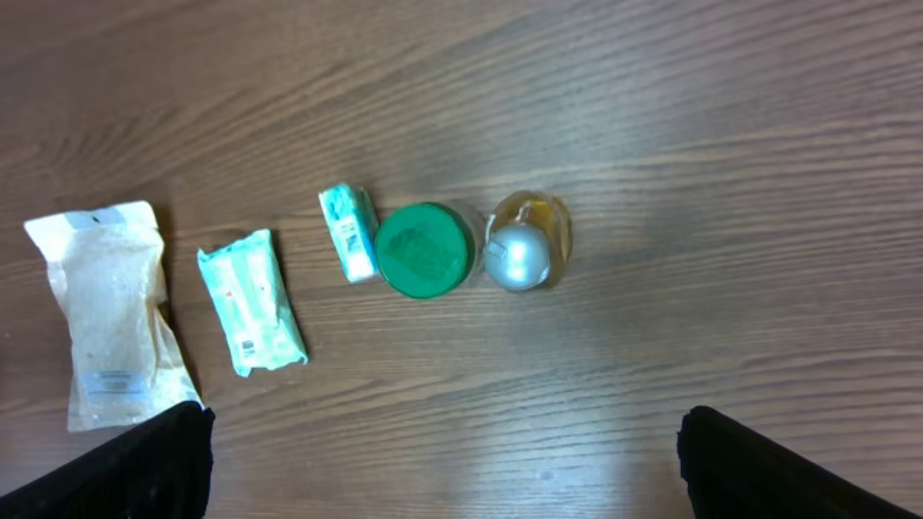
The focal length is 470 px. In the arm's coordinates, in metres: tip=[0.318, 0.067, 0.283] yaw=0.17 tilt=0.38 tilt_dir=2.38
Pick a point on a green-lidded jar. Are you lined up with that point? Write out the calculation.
Green-lidded jar: at (430, 235)
Where the gripper would land: (522, 295)
Error right in the picture ~ -0.070 m
Error up in the picture ~ 0.020 m
Picture right, in the arm's axes = (cos(yaw), sin(yaw)) = (cos(0.17), sin(0.17)) = (0.986, 0.169)
Picture up, in the arm's axes = (-sin(yaw), cos(yaw)) = (-0.169, 0.986)
Move = error right * picture right + error up * picture up = -0.070 * (0.986, 0.169) + 0.020 * (-0.169, 0.986) = (-0.072, 0.008) m
Target = tip + move = (0.318, 0.067) + (-0.072, 0.008) = (0.246, 0.075) m
Distance to move = sqrt((-0.072)**2 + 0.008**2) = 0.072 m
Lined up (within 0.02 m)? 0.072 >= 0.02, so no
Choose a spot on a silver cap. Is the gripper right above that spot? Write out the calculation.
Silver cap: at (517, 251)
Where the gripper would land: (522, 295)
Error right in the picture ~ -0.002 m
Error up in the picture ~ 0.022 m
Picture right, in the arm's axes = (cos(yaw), sin(yaw)) = (cos(0.17), sin(0.17)) = (0.986, 0.169)
Picture up, in the arm's axes = (-sin(yaw), cos(yaw)) = (-0.169, 0.986)
Move = error right * picture right + error up * picture up = -0.002 * (0.986, 0.169) + 0.022 * (-0.169, 0.986) = (-0.006, 0.021) m
Target = tip + move = (0.318, 0.067) + (-0.006, 0.021) = (0.312, 0.088) m
Distance to move = sqrt((-0.006)**2 + 0.021**2) = 0.022 m
Lined up (within 0.02 m)? 0.022 >= 0.02, so no
